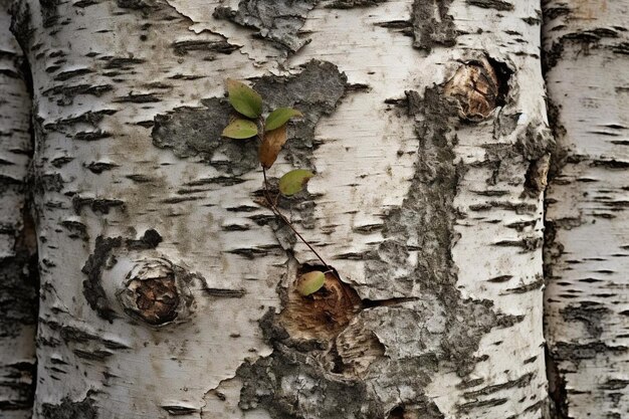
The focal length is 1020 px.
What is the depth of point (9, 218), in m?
0.798
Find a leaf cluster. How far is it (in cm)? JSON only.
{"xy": [263, 132], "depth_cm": 60.7}
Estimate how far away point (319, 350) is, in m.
0.605
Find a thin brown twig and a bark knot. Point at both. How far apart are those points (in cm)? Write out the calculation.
Thin brown twig: at (288, 222), depth ≈ 60.6 cm
Bark knot: at (156, 292), depth ≈ 60.5 cm
Offset across the image ≈ 8.9 cm
Depth offset = 60.6 - 60.5 = 0.1 cm
Distance = √(offset across the image² + depth offset²) = √(8.9² + 0.1²) = 8.9 cm
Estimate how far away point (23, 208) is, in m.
0.803
